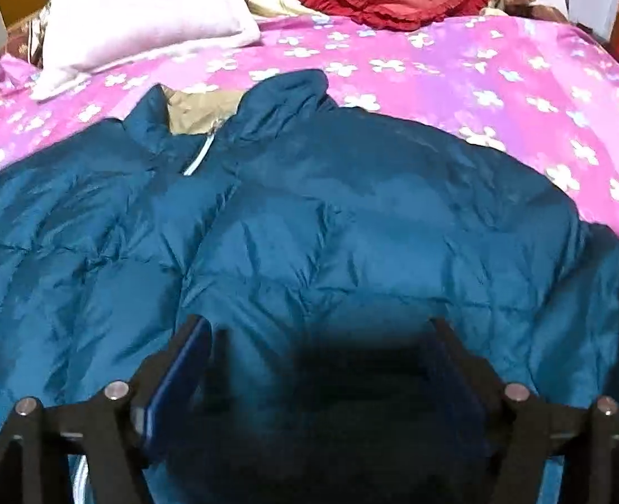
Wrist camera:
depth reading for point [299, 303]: 14.5 cm
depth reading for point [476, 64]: 37.3 cm
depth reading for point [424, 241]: 15.5 cm
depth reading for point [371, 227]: 15.9 cm
